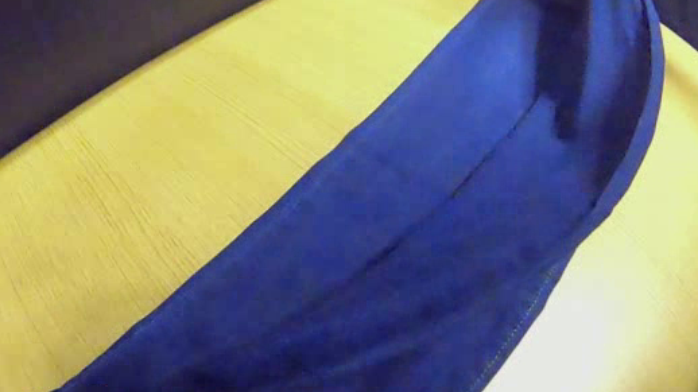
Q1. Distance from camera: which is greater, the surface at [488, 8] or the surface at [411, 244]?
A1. Of the surface at [488, 8] and the surface at [411, 244], the more remote from the camera is the surface at [488, 8].

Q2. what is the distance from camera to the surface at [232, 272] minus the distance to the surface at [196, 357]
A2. Subtracting the depth of the surface at [196, 357] from that of the surface at [232, 272] gives 1.4in.

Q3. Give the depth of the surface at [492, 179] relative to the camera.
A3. The surface at [492, 179] lies at roughly 13.0in from the camera.

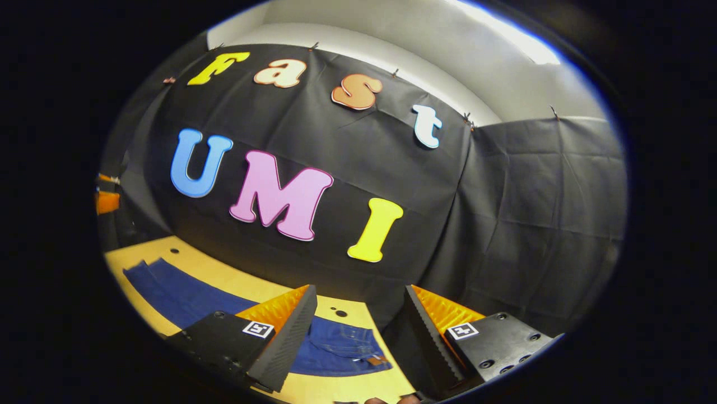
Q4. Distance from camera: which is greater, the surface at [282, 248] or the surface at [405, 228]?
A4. Of the surface at [282, 248] and the surface at [405, 228], the more remote from the camera is the surface at [405, 228].

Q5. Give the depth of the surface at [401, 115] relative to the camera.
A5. The surface at [401, 115] lies at roughly 29.3in from the camera.

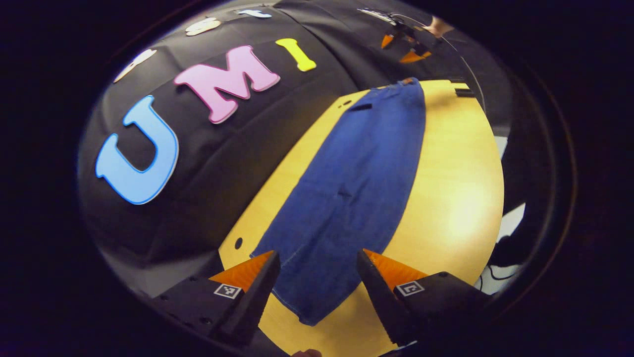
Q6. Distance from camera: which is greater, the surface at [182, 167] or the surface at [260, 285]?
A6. Of the surface at [182, 167] and the surface at [260, 285], the more remote from the camera is the surface at [182, 167].

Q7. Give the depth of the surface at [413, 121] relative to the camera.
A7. The surface at [413, 121] lies at roughly 13.3in from the camera.

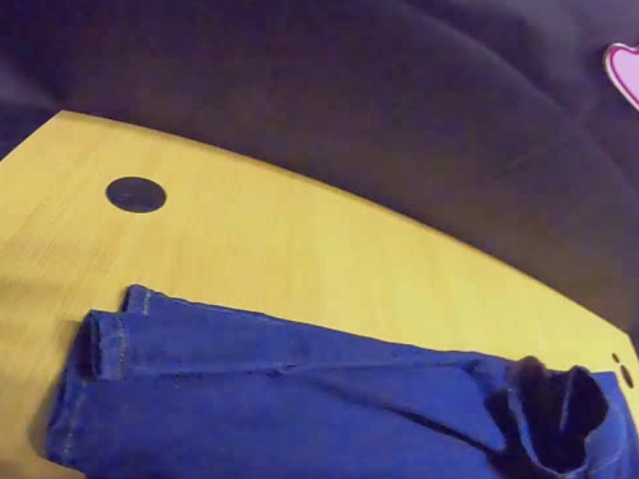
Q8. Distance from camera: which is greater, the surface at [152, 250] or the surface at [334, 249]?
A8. Of the surface at [152, 250] and the surface at [334, 249], the more remote from the camera is the surface at [334, 249].

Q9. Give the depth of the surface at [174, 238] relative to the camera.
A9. The surface at [174, 238] lies at roughly 12.5in from the camera.

